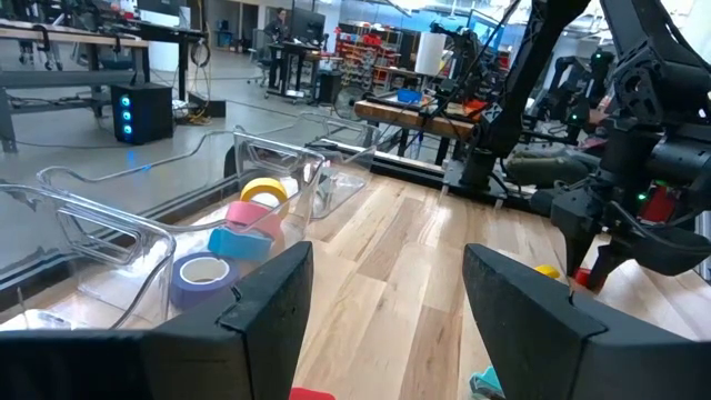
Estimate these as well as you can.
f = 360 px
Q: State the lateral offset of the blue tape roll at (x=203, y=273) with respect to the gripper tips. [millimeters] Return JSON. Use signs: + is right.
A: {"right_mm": -153}
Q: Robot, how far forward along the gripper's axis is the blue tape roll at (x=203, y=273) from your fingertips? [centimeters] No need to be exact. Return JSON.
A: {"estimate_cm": 19}
